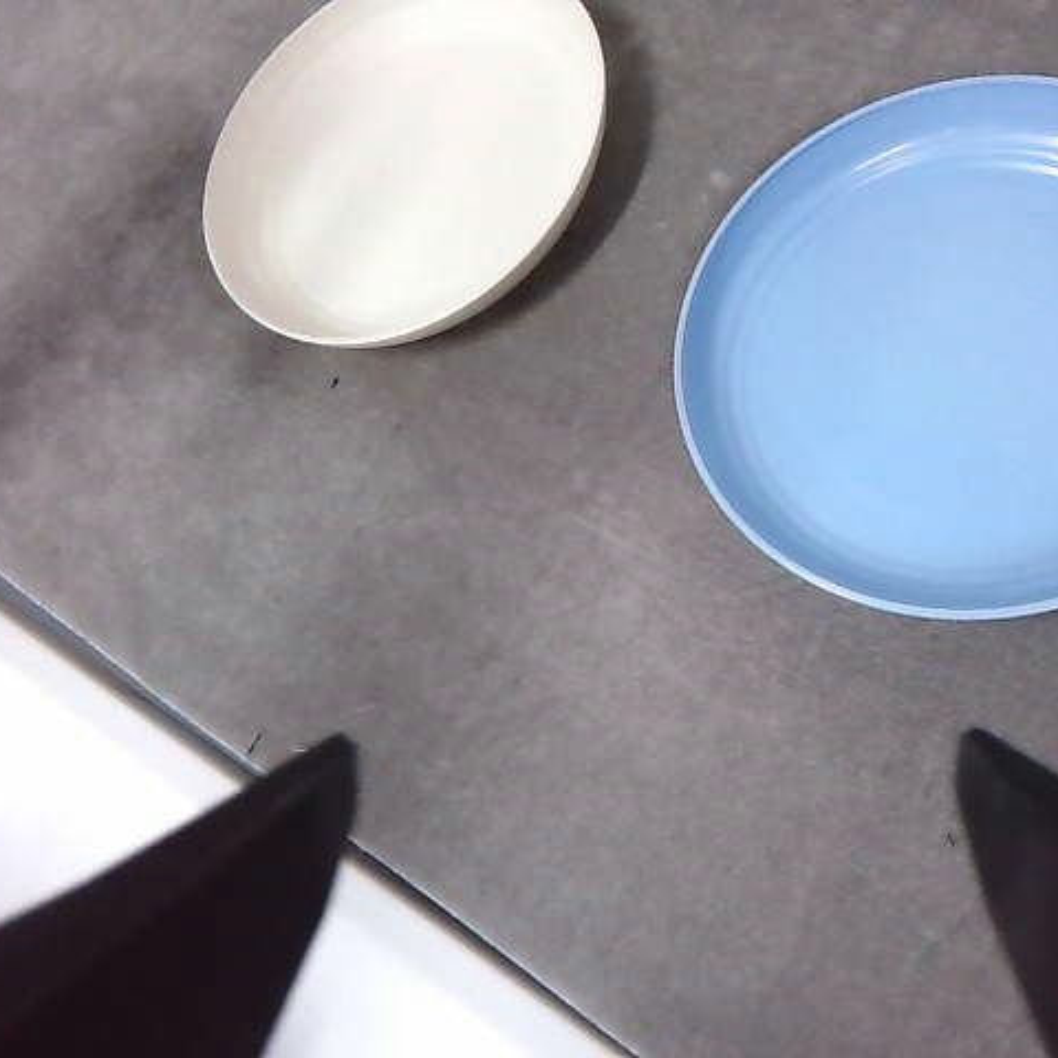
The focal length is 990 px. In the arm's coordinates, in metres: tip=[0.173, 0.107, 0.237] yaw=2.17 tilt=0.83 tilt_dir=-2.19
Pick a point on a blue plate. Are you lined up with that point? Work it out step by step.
Blue plate: pixel (992, 340)
Spot straight below the gripper: (895, 871)
Offset right in the image ≈ 0.050 m
Offset up in the image ≈ 0.176 m
Image right, in the arm's axes = (cos(yaw), sin(yaw)) = (cos(2.17), sin(2.17)) = (-0.564, 0.826)
Image up, in the arm's axes = (-sin(yaw), cos(yaw)) = (-0.826, -0.564)
Move = offset right · image right + offset up · image up = 0.050 · (-0.564, 0.826) + 0.176 · (-0.826, -0.564) = (-0.174, -0.058) m
Goal = tip + move = (0.173, 0.107) + (-0.174, -0.058) = (-0.001, 0.049) m
Length of the move = √((-0.174)² + (-0.058)²) = 0.183 m
Lined up (within 0.02 m)? 0.183 ≥ 0.02, so no
